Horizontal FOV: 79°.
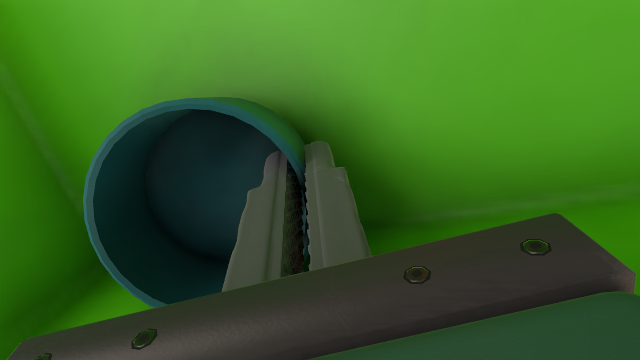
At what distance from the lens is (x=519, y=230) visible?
7.2 cm

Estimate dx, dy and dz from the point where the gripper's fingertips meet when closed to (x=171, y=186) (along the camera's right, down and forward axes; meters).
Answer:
(-0.072, 0.009, 0.025)

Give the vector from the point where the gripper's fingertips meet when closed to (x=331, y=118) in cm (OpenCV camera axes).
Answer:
(1.4, -2.7, 1.5)

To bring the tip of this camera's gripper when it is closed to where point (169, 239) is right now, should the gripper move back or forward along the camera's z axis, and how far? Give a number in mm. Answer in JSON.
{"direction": "forward", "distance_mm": 28}

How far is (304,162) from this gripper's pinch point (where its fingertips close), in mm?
19

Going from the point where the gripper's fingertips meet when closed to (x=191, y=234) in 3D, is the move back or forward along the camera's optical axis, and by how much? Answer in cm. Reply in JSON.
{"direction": "forward", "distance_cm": 3.1}

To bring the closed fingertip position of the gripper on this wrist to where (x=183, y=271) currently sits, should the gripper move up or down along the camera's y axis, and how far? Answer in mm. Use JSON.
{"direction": "down", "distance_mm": 52}

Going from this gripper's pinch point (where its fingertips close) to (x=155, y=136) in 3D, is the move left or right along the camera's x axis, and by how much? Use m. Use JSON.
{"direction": "left", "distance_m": 0.075}

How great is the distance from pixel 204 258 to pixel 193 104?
0.102 meters

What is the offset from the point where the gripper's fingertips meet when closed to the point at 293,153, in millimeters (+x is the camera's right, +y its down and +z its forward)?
(-2, -6, -30)

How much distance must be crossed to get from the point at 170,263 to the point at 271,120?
0.303 feet

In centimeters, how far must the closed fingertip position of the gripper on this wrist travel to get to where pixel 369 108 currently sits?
4.6

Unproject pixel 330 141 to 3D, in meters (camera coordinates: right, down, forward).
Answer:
(0.006, -0.021, 0.206)

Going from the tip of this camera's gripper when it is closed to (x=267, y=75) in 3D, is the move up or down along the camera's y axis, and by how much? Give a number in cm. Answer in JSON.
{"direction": "up", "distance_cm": 4.9}

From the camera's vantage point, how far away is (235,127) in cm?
20.4

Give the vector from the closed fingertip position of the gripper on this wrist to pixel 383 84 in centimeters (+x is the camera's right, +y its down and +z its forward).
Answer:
(3.9, -4.1, 0.1)

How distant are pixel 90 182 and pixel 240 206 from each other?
0.076 m

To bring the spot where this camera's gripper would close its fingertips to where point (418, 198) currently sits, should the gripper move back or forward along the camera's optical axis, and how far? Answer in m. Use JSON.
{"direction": "forward", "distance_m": 0.021}

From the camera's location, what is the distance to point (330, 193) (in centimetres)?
12.7

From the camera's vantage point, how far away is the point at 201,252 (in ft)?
0.718
